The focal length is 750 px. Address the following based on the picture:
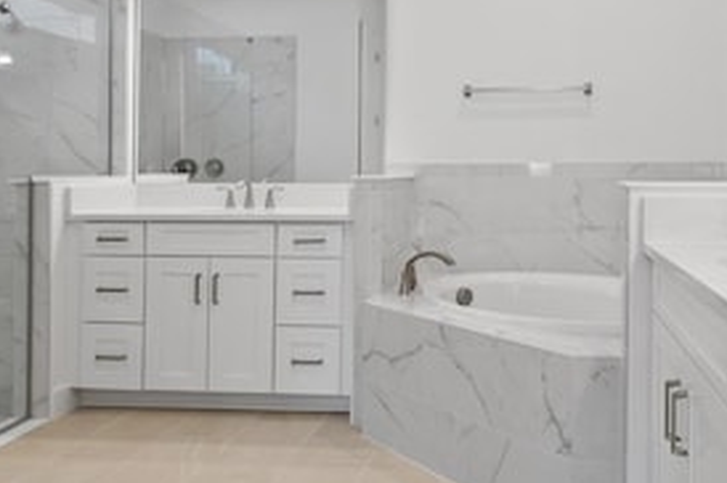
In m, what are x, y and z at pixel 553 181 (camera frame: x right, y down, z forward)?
(0.89, -0.29, 3.42)

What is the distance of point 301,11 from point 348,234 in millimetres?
1192

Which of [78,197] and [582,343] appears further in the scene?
[78,197]

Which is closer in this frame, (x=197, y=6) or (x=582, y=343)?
(x=582, y=343)

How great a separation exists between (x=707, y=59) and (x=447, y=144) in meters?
1.28

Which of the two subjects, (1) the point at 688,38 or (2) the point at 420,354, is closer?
(2) the point at 420,354

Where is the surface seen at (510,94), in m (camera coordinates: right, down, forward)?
(0.71, -0.71, 3.49)

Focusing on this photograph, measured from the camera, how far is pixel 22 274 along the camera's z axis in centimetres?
337

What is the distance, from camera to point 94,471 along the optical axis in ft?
9.23

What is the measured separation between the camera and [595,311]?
10.4 feet

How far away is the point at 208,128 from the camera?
3.80 meters

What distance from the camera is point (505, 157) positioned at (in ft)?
11.6

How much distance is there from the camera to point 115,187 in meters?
3.70

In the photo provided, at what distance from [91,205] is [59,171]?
230 millimetres

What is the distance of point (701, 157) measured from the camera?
3352 millimetres

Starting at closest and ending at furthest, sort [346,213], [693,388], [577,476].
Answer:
[693,388]
[577,476]
[346,213]

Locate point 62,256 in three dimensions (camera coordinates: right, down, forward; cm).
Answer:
(-127, 4, 340)

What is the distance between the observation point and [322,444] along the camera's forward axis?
3005mm

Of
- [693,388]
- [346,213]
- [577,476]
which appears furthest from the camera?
[346,213]

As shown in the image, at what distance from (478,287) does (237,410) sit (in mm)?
1178

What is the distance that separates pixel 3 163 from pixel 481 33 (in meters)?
2.19

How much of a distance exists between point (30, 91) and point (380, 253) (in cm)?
175

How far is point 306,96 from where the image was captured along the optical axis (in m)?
3.67
